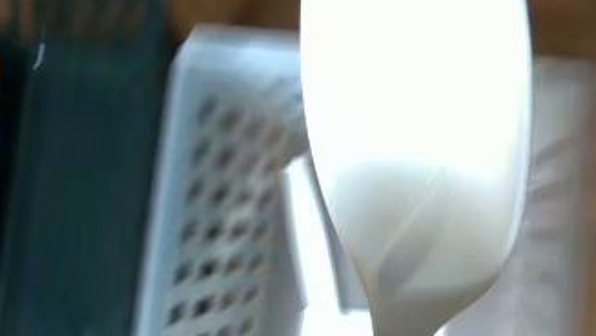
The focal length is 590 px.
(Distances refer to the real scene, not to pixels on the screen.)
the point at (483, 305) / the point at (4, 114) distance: 23.4 cm
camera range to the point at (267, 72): 19.5 cm
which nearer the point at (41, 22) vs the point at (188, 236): the point at (188, 236)
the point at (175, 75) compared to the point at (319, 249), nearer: the point at (175, 75)
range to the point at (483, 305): 23.8 cm
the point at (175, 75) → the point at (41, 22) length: 12.9 cm
